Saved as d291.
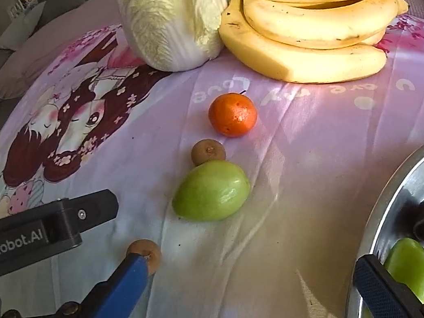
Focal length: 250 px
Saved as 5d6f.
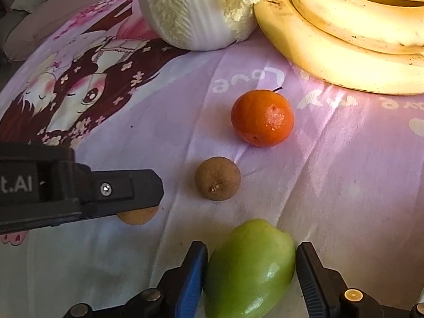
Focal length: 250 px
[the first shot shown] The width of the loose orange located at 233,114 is 3.7cm.
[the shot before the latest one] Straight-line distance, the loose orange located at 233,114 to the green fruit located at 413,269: 15.8cm.
